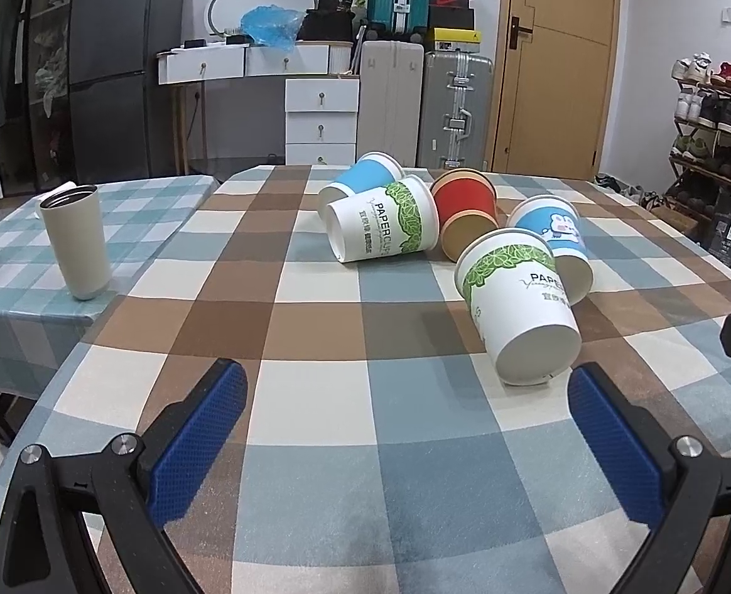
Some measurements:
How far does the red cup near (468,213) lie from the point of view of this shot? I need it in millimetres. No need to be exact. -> about 347 mm
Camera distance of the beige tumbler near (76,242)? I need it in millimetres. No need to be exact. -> about 371 mm
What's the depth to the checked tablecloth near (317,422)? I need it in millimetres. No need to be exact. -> about 205 mm
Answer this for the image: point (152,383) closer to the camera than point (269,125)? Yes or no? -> yes
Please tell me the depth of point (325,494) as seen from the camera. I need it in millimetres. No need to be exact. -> about 167 mm
